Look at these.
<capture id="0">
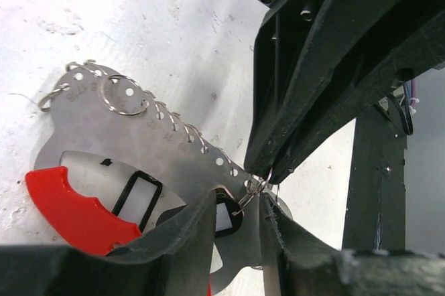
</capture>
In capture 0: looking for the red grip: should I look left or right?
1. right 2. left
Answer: 2
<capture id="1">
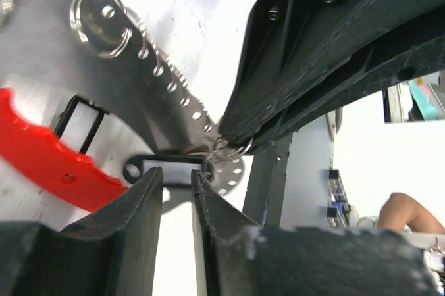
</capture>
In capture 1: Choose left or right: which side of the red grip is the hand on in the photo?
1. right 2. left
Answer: 1
